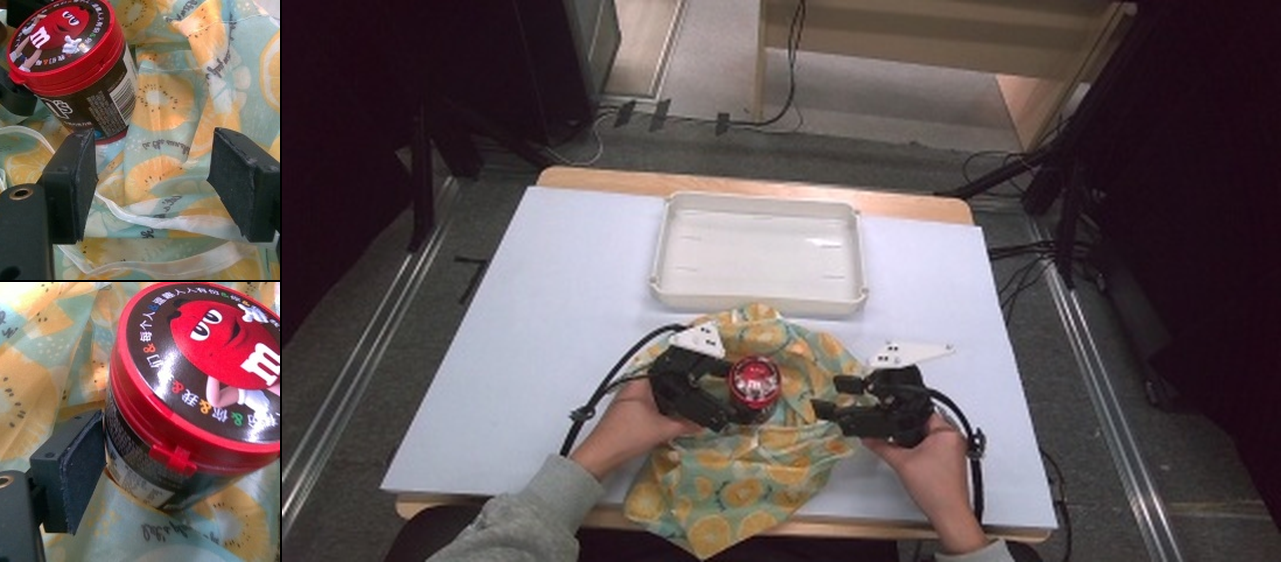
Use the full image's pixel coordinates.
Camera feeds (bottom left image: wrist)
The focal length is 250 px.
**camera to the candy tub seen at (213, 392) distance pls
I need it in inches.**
Approximately 2.4 inches.

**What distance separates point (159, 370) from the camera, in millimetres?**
Approximately 62 millimetres.

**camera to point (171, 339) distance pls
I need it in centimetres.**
Approximately 6.6 centimetres.

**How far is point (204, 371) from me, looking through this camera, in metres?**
Approximately 0.062 metres.

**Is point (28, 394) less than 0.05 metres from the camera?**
No.

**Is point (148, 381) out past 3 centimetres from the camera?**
Yes.

